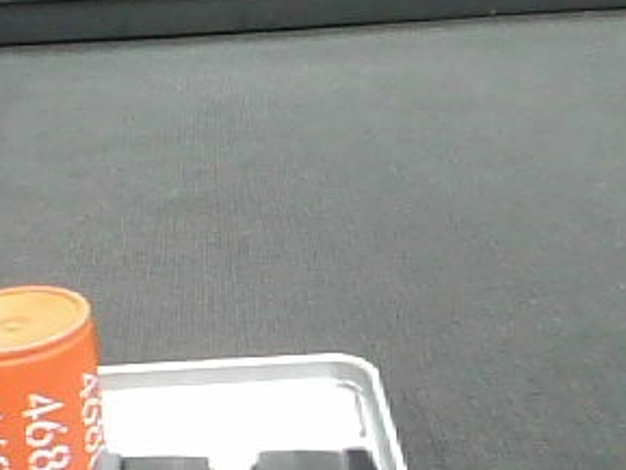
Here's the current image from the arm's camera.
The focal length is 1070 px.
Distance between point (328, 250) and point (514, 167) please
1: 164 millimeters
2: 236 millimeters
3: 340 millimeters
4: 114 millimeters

1

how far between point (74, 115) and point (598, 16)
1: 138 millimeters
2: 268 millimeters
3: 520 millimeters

3

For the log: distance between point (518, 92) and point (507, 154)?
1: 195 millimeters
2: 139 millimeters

2

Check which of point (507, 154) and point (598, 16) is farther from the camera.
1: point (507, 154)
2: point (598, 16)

2

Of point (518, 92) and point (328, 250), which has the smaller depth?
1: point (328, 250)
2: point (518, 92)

1

